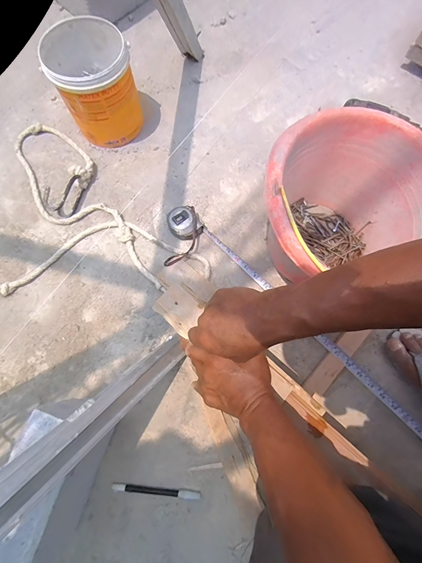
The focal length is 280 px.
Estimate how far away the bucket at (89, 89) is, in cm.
57.6
